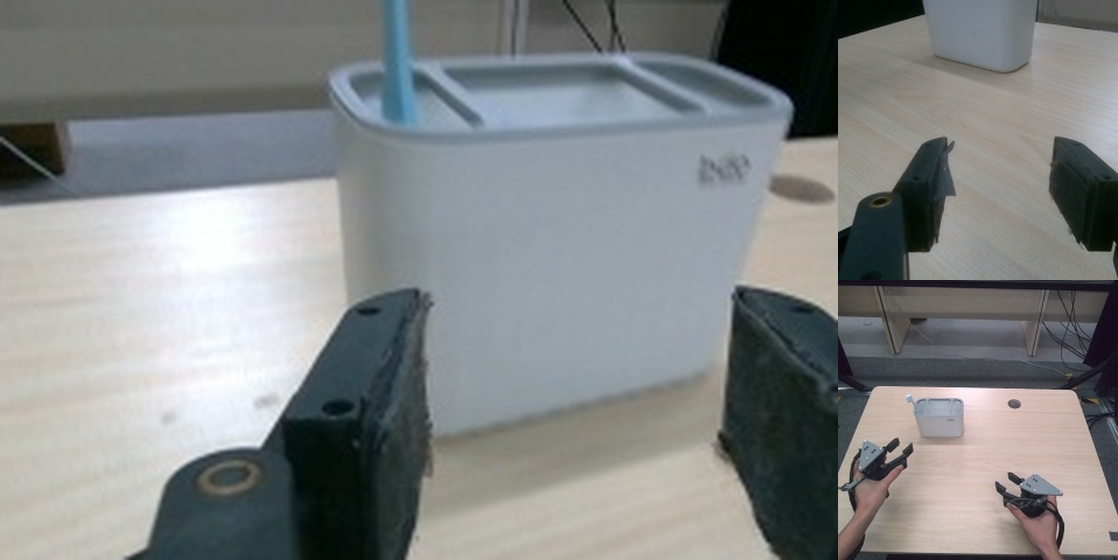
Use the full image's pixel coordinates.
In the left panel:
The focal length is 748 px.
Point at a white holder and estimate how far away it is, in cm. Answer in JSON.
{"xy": [558, 224], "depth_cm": 22.7}
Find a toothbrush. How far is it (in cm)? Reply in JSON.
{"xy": [396, 19], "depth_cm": 18.8}
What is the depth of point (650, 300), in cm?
26.2
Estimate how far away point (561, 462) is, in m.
0.256
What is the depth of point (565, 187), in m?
0.220
